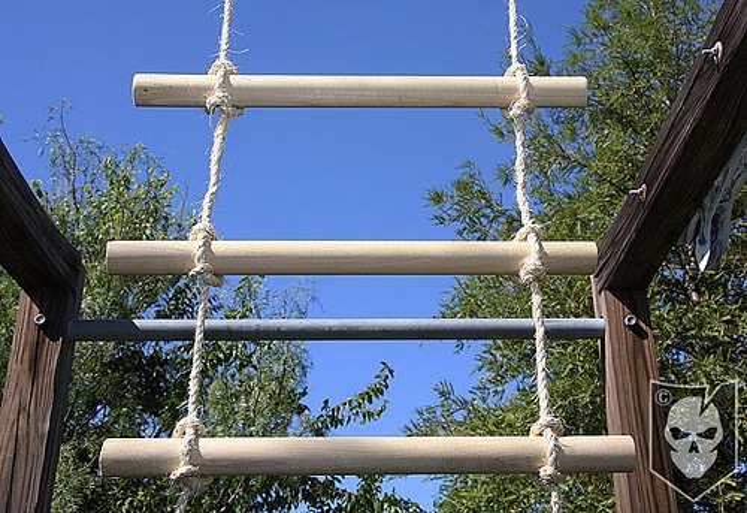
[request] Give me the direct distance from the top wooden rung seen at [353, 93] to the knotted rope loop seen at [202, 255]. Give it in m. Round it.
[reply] 0.2
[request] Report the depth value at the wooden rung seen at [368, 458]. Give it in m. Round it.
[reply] 1.2
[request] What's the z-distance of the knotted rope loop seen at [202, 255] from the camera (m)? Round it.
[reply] 1.3
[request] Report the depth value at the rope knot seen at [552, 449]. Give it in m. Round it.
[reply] 1.2
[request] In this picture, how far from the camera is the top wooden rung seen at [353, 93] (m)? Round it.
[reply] 1.3
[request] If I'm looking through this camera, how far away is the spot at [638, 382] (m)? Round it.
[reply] 1.4
